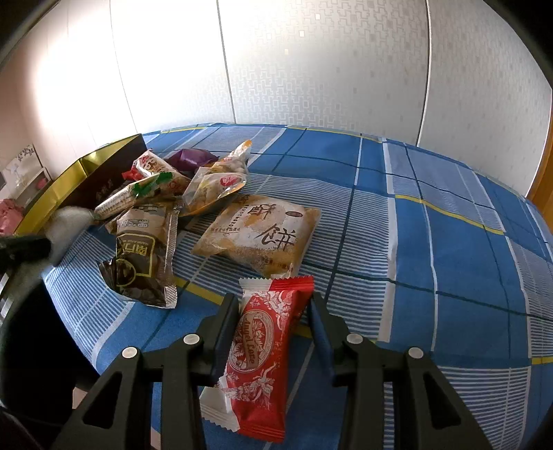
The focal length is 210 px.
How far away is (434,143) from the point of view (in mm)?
290

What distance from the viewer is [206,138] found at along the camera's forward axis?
1.134 feet

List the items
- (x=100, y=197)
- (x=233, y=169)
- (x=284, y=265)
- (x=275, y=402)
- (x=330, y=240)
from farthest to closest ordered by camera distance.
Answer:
(x=100, y=197), (x=233, y=169), (x=330, y=240), (x=284, y=265), (x=275, y=402)

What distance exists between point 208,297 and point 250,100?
0.41 metres

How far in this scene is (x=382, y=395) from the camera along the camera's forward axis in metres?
0.04

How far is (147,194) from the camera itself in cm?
17.4

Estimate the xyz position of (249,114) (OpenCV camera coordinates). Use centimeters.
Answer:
(-5.1, -27.9, 40.5)

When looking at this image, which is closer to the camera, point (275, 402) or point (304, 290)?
point (275, 402)

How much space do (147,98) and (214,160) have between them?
0.45 m

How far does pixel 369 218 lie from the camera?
6.80 inches

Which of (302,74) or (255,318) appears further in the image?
(302,74)

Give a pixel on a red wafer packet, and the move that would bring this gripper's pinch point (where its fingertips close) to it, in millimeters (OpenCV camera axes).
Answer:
[263, 346], offset (-5, 13, -37)

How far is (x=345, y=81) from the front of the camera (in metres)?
0.28

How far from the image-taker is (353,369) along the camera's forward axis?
6.2cm

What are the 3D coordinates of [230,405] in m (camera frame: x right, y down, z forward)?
(-0.022, 0.085, 0.085)

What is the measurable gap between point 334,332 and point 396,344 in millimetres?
55

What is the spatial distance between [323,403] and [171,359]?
0.08 m

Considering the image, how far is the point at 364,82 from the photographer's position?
27.2cm
